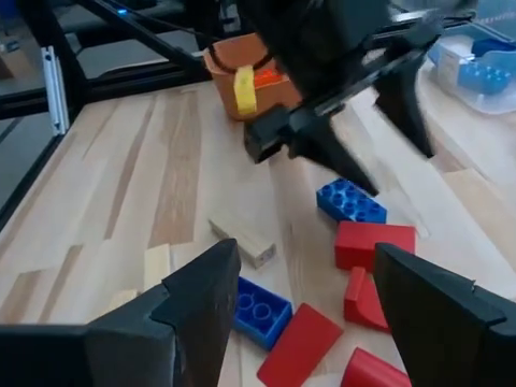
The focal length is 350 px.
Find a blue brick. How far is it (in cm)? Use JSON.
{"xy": [263, 310], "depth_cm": 25.9}
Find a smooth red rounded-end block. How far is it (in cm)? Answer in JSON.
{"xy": [371, 372], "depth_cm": 20.8}
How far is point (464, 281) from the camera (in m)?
0.079
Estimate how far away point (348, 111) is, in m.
0.496
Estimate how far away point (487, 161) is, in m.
0.374
